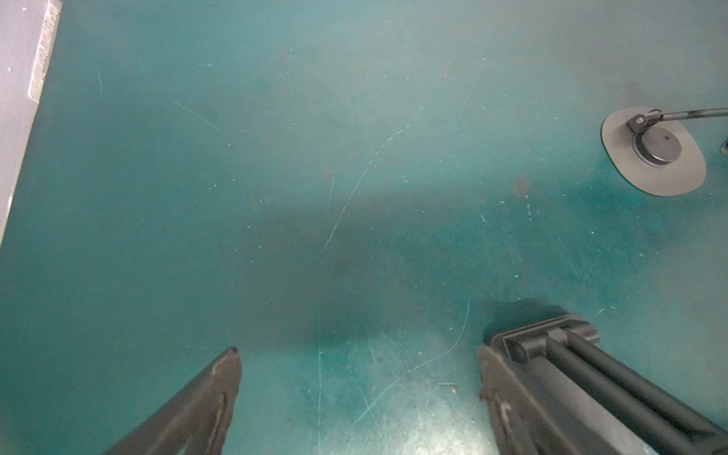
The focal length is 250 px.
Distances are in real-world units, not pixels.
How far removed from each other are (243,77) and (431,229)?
217 mm

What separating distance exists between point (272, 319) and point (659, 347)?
0.887ft

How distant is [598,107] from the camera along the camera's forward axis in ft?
0.777

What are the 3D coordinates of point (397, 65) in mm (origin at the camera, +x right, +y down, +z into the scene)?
(37, -140, 249)

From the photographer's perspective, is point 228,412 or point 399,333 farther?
point 399,333

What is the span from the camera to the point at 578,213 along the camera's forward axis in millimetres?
206

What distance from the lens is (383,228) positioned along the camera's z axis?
0.658 feet

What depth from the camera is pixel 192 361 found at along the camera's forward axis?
172 mm

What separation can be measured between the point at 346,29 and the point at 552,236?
261 millimetres

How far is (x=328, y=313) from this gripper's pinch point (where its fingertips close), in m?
0.091

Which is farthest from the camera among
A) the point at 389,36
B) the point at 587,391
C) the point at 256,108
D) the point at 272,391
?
the point at 389,36

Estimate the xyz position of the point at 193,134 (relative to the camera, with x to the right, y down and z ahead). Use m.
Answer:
(-0.145, -0.069, 0.223)

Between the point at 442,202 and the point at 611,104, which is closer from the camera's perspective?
the point at 442,202

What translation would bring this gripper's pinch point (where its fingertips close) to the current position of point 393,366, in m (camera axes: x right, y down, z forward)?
(0.024, 0.042, 0.078)

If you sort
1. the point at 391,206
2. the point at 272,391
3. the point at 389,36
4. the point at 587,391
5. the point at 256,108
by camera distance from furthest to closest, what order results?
1. the point at 389,36
2. the point at 256,108
3. the point at 391,206
4. the point at 272,391
5. the point at 587,391

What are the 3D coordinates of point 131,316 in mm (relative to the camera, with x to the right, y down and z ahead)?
(-161, 64, 180)

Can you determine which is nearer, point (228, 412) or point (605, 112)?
point (228, 412)

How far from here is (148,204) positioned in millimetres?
204

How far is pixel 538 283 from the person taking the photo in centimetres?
19.0

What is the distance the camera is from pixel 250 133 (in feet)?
0.736

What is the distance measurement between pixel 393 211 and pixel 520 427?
147mm

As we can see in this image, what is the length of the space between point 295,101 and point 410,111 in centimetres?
10.6

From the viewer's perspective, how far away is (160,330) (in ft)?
0.582

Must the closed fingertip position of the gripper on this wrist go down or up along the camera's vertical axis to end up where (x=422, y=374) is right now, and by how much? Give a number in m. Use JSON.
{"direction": "down", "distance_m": 0.046}

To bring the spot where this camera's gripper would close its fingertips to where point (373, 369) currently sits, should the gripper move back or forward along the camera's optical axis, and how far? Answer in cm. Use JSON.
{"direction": "forward", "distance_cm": 7.8}

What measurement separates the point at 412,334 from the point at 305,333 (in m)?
0.075

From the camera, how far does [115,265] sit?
19.0 cm
